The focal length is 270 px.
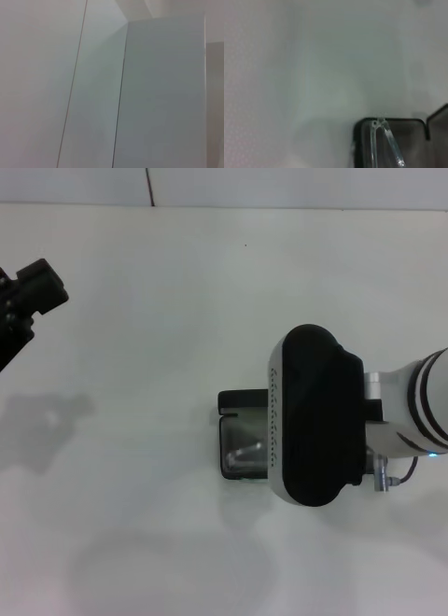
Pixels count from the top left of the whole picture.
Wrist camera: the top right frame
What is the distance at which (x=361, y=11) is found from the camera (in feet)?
0.847

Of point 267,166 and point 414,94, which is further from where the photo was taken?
point 414,94

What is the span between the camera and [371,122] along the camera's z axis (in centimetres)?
22.1

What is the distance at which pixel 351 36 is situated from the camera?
24.6cm

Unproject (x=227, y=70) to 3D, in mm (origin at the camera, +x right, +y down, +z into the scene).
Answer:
(-77, -9, 200)

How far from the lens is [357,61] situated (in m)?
0.241

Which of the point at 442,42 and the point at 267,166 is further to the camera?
the point at 442,42

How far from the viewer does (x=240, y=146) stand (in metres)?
0.188

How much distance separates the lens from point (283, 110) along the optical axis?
0.205m

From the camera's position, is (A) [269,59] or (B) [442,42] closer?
(A) [269,59]

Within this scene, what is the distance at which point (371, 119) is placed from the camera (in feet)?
0.741

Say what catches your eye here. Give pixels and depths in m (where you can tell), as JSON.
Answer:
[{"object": "case", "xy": [415, 163], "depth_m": 0.222}, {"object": "clear glasses", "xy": [387, 138]}]

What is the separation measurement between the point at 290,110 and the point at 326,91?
0.108 ft

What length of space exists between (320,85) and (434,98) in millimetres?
114

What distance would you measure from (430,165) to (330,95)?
0.097m

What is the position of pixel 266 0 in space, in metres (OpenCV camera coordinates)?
(-0.056, -0.067, 0.226)

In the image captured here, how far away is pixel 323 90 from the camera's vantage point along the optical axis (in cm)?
22.1

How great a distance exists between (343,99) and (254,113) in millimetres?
70
